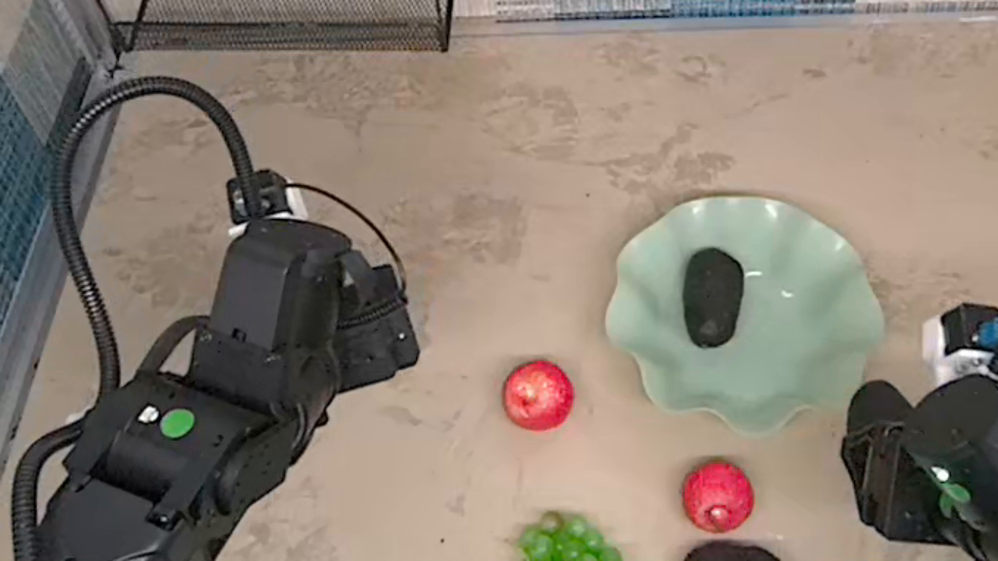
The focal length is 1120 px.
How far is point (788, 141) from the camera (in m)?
1.137
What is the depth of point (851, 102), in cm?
118.0
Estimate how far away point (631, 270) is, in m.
0.980
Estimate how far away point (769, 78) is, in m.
1.189
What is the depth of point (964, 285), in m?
1.025
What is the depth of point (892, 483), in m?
0.674
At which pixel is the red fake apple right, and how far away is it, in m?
(719, 497), 0.844 m
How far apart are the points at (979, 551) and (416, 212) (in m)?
0.615
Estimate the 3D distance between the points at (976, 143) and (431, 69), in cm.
57.1
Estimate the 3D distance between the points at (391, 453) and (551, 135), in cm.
36.0
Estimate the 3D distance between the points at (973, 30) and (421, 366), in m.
0.703
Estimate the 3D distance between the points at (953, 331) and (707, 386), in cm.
29.7
